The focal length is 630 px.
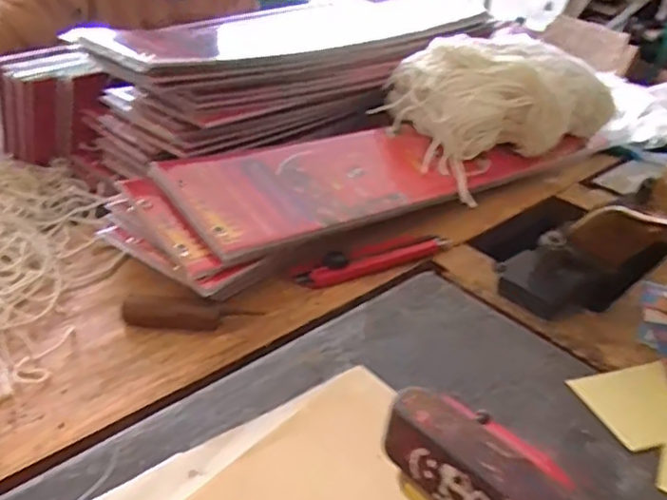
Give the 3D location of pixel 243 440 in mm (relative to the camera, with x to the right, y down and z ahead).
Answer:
(-50, 106, 351)

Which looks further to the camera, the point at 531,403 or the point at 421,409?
the point at 531,403

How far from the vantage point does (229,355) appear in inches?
16.31

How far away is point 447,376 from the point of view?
1.359 ft

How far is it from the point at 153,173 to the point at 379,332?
0.210 m

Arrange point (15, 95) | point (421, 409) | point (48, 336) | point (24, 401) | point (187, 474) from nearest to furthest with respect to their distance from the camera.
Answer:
point (421, 409)
point (187, 474)
point (24, 401)
point (48, 336)
point (15, 95)

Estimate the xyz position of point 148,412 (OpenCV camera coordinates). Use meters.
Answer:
(-0.107, 0.094, 0.366)

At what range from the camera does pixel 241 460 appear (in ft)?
1.111

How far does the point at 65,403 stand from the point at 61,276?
0.126m

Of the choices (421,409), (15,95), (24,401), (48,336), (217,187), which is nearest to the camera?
(421,409)

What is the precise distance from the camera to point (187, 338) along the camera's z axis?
1.377 feet

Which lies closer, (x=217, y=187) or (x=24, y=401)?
(x=24, y=401)

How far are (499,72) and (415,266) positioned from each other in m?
0.224

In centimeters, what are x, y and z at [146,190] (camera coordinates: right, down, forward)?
(-14.0, -4.4, 47.0)

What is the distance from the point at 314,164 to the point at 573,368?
0.265 meters

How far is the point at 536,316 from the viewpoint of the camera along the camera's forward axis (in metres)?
0.483

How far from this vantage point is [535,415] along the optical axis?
390 mm

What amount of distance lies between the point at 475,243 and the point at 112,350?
32.6 cm

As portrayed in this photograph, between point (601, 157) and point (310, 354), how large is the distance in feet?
1.754

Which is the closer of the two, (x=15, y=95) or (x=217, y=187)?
(x=217, y=187)

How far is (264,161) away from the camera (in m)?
0.530

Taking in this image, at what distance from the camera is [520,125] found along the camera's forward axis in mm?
628

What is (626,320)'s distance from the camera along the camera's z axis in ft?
1.576
